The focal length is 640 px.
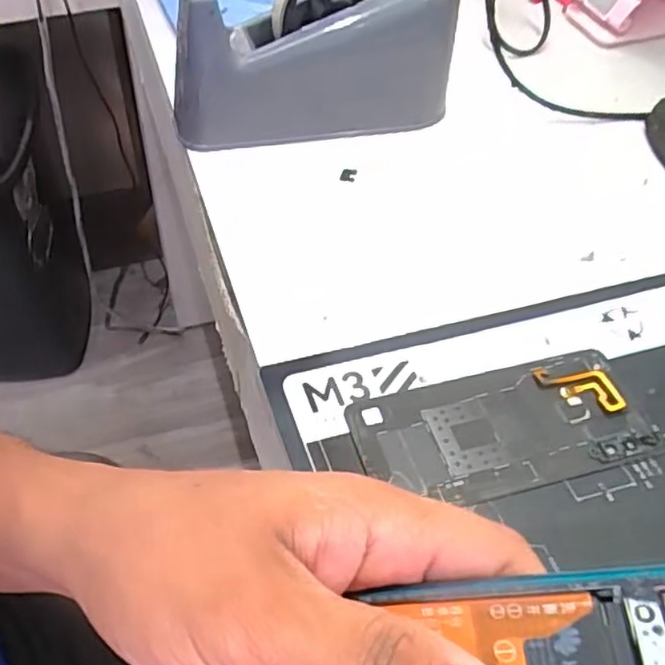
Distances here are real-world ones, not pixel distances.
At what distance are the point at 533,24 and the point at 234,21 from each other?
34.3 cm

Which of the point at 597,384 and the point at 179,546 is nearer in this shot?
the point at 179,546

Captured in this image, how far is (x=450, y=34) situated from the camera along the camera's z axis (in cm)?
47.4

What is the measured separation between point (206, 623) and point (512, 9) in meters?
0.656

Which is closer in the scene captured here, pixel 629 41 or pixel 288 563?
pixel 288 563

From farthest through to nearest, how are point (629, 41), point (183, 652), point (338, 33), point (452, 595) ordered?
point (629, 41)
point (338, 33)
point (452, 595)
point (183, 652)

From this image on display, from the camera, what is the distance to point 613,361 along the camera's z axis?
14.93 inches

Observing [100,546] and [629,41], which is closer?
[100,546]

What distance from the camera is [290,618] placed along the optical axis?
0.487 ft

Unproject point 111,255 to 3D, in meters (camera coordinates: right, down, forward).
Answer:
(-0.545, -0.186, 1.530)

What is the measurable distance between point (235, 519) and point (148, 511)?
2.6 centimetres

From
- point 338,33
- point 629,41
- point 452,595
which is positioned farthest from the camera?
point 629,41

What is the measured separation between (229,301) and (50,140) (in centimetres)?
109.1

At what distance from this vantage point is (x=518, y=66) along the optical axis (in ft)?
1.985

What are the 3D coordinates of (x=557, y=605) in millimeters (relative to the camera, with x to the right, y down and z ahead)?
(57, 70, 166)

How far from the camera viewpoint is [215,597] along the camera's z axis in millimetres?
151

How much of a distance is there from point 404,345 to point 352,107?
0.212 m

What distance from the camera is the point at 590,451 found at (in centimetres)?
33.8

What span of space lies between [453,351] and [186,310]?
3.480 ft

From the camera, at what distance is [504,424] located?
0.342 metres

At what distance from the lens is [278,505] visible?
0.552ft

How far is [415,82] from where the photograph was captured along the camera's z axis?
494 mm

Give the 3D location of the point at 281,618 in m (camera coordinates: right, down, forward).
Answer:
(-0.012, 0.069, 0.148)
